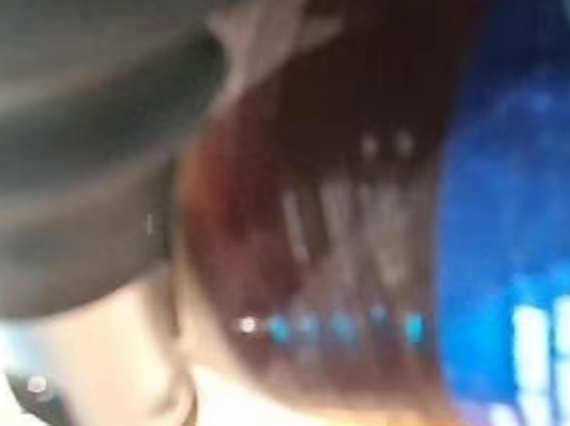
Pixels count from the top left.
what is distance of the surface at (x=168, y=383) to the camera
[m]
0.08 m
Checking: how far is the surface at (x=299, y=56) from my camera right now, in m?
0.07 m
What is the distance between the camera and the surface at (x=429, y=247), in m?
0.06 m
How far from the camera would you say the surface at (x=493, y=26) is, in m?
0.06 m
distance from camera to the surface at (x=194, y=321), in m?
0.08 m
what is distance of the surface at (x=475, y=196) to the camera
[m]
0.06 m
